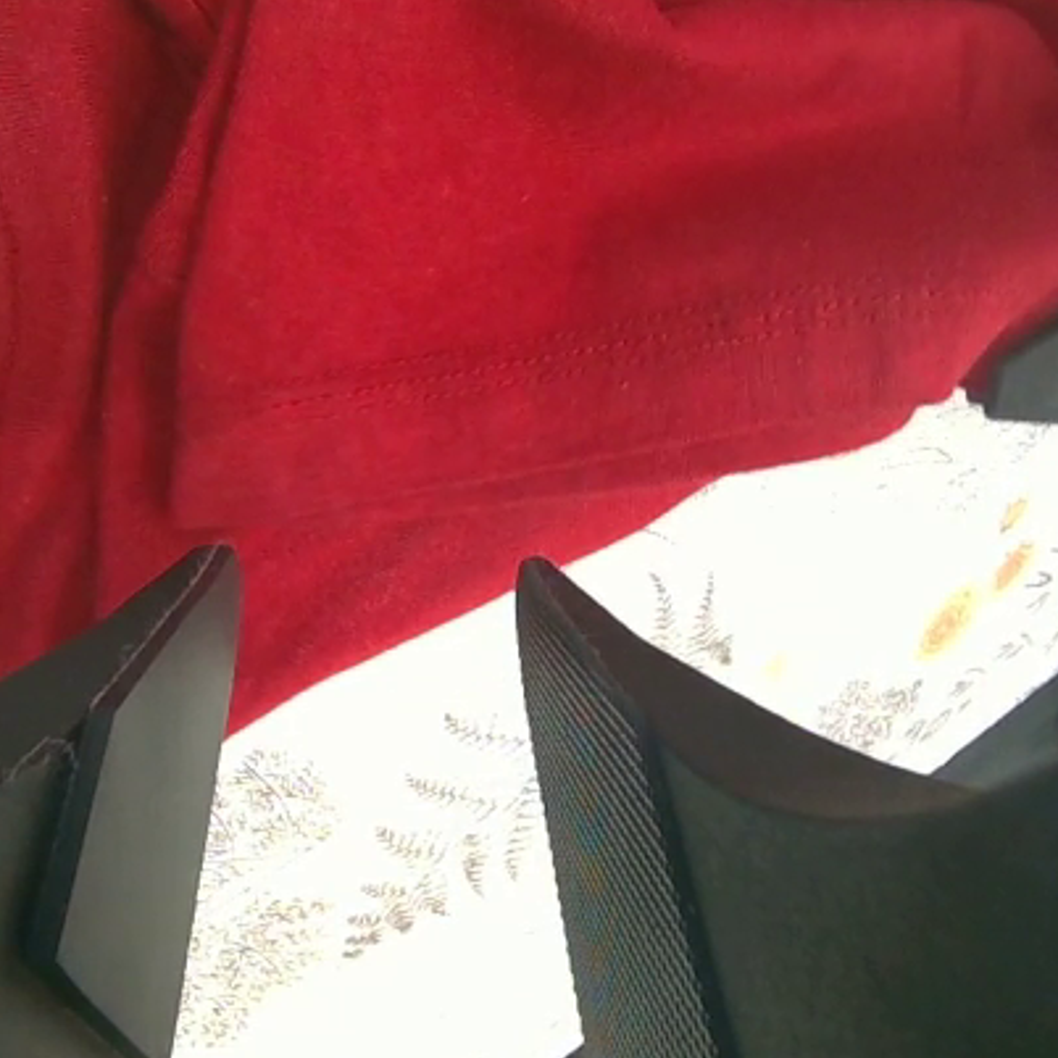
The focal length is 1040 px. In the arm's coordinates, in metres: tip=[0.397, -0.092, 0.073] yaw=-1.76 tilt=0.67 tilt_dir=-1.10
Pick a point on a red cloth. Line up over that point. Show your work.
Red cloth: pixel (377, 196)
Going straight down, the gripper lands at: (258, 472)
Offset right in the picture: about 0.024 m
Offset up in the picture: about 0.043 m
Picture right, in the arm's axes = (cos(yaw), sin(yaw)) = (cos(-1.76), sin(-1.76)) = (-0.188, -0.982)
Picture up, in the arm's axes = (-sin(yaw), cos(yaw)) = (0.982, -0.188)
Move = offset right * picture right + offset up * picture up = 0.024 * (-0.188, -0.982) + 0.043 * (0.982, -0.188) = (0.038, -0.032) m
Goal = tip + move = (0.397, -0.092) + (0.038, -0.032) = (0.435, -0.124) m
Distance to move = sqrt(0.038^2 + (-0.032)^2) = 0.050 m
Lined up before the move (within 0.02 m)? 0.050 >= 0.02, so no
